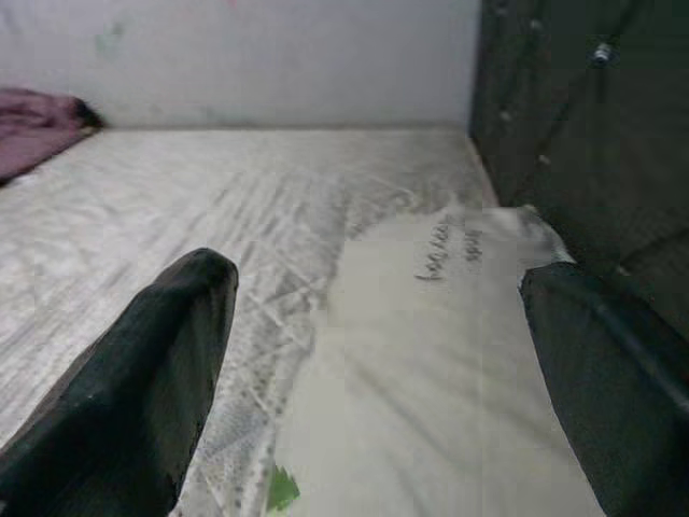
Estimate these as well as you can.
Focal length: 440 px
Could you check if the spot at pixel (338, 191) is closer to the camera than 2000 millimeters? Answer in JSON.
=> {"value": true}
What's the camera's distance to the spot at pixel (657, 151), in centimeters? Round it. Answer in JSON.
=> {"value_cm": 39}
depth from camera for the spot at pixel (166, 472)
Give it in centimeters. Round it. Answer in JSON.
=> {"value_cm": 7}
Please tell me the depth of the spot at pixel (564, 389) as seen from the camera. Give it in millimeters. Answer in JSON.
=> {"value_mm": 87}
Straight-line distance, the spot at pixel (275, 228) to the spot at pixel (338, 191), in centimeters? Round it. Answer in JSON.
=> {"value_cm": 21}
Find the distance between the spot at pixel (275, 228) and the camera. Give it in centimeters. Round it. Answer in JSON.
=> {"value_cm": 90}
